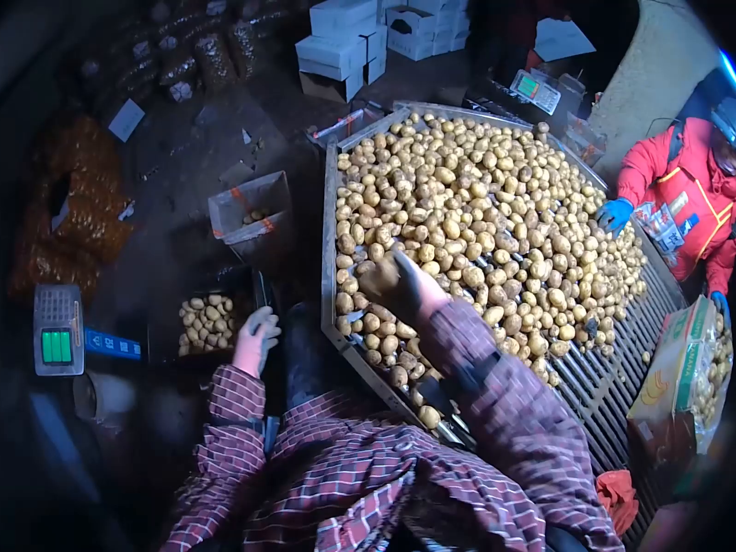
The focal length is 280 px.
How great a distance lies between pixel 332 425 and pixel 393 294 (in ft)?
0.799

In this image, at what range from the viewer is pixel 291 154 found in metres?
1.611

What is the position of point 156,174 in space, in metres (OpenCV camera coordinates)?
(-1.474, -0.712, 1.476)

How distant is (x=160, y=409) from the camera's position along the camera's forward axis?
1126 millimetres

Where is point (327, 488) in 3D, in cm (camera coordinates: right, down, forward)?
(-2.9, 17.6, 18.4)

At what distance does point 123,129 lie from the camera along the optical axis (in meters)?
1.289

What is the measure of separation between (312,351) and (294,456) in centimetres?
22.3

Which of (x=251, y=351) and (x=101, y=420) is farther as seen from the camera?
(x=101, y=420)

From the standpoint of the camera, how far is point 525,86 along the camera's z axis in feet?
3.357

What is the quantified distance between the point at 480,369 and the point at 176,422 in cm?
168.1

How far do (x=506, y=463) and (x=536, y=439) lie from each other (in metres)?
0.044

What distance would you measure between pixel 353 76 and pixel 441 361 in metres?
1.919

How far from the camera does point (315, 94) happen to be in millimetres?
1744

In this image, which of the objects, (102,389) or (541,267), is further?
(102,389)

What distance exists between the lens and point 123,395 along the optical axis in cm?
94.0

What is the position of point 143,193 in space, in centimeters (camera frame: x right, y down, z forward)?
(-153.8, -56.8, 143.9)

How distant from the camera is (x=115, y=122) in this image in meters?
1.242

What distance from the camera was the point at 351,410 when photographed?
505 millimetres

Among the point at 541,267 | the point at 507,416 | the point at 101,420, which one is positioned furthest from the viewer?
the point at 101,420

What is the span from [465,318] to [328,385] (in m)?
0.312

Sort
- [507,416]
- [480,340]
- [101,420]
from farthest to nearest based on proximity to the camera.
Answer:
[101,420], [480,340], [507,416]

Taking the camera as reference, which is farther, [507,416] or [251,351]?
[251,351]

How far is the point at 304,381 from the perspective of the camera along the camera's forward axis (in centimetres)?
52.4
